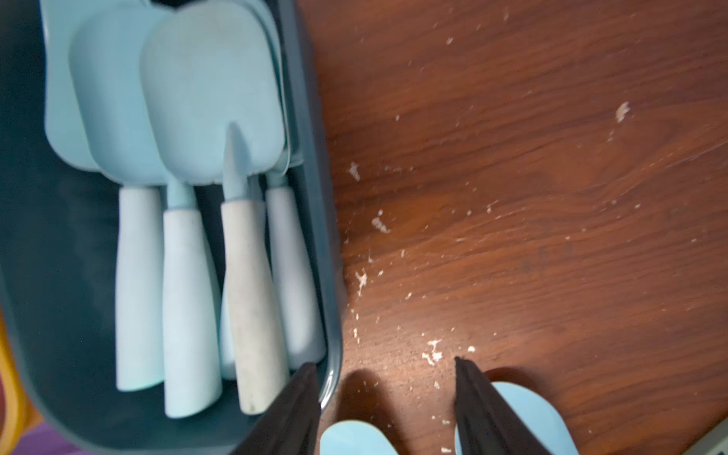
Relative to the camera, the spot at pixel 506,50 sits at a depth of 0.172m.
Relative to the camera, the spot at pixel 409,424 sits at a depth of 0.185m.
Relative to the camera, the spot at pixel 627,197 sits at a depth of 0.168m.
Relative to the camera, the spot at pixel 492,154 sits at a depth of 0.175m.
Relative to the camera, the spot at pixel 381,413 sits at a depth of 0.188m.
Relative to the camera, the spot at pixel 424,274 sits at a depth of 0.182m.
